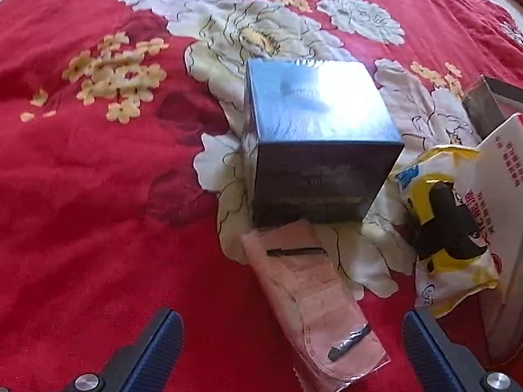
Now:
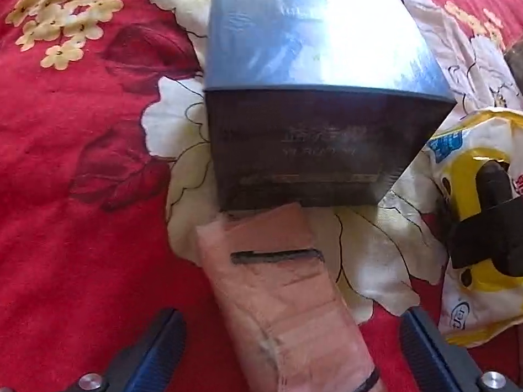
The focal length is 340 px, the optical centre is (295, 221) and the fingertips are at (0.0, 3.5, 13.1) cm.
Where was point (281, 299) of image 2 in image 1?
[302, 278]
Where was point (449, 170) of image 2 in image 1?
[411, 192]
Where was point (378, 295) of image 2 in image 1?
[367, 283]
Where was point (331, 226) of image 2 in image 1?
[330, 235]
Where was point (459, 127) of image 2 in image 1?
[417, 161]
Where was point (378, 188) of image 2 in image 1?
[361, 209]
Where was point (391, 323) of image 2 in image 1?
[379, 303]
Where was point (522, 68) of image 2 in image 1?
[476, 110]
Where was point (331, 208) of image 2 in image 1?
[329, 224]
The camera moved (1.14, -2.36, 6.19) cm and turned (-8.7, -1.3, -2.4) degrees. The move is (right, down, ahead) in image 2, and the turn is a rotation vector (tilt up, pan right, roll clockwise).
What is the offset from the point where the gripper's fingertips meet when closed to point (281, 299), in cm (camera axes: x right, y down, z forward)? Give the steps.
Same point in image 1: (302, 278)
Lens distortion: small
Without the rotation = (302, 278) rotated by (8.7, 1.3, 2.4) degrees = (308, 226)
Shift in y = 226 − 299 = -73 px
Pixels from centre = 226 − 221 = 5 px
Depth = (focal length × move down − pixels from centre × move ahead) ÷ shift = (340 × (-2.36) − 5 × 6.19) ÷ (-73) = (-802.4 − 30.95) ÷ (-73) = -833.35 ÷ (-73) = 11.4 cm
Right of the camera = (x − centre x) × depth ÷ focal length = (281 − 295) × 11.4 ÷ 340 = -0.5 cm
Down from the camera = (y − centre y) × depth ÷ focal length = (299 − 221) × 11.4 ÷ 340 = 2.6 cm
Offset = (right, down, depth) − fingertips = (-0.5, 2.6, 11.4) − (0.0, 3.5, 13.1) = (-0.5, -0.9, -1.7) cm
Is that point where the fingertips would close? maybe
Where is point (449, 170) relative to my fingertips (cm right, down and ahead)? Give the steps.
Same point in image 1: (411, 192)
Lens distortion: too large to triangulate
Depth by eye ≈ 13.8 cm
Right of the camera ≈ 6.8 cm
Down from the camera ≈ -2.3 cm
Offset = (right, down, depth) − fingertips = (6.8, -2.3, 13.8) − (0.0, 3.5, 13.1) = (6.8, -5.8, 0.7) cm
Is that point where the fingertips would close? no
